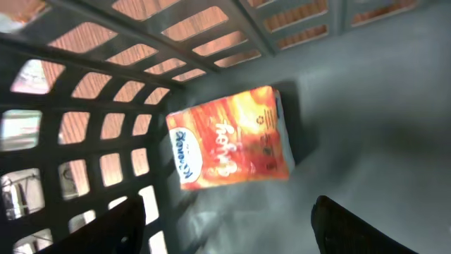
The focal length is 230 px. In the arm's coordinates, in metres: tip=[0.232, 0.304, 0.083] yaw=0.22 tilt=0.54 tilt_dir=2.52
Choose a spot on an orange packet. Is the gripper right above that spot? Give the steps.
Orange packet: pixel (231, 137)
Where the gripper would land: (249, 183)
Gap right in the picture ≈ -0.012 m
Gap up in the picture ≈ 0.026 m
Picture right, in the arm's axes = (cos(yaw), sin(yaw)) = (cos(0.22), sin(0.22)) = (0.976, 0.218)
Picture up, in the arm's axes = (-sin(yaw), cos(yaw)) = (-0.218, 0.976)
Move = gap right * picture right + gap up * picture up = -0.012 * (0.976, 0.218) + 0.026 * (-0.218, 0.976) = (-0.017, 0.023) m
New position = tip + move = (0.232, 0.304) + (-0.017, 0.023) = (0.215, 0.327) m
Length of the move = sqrt((-0.017)^2 + 0.023^2) = 0.029 m
Lined up (within 0.02 m)? 0.029 >= 0.02, so no
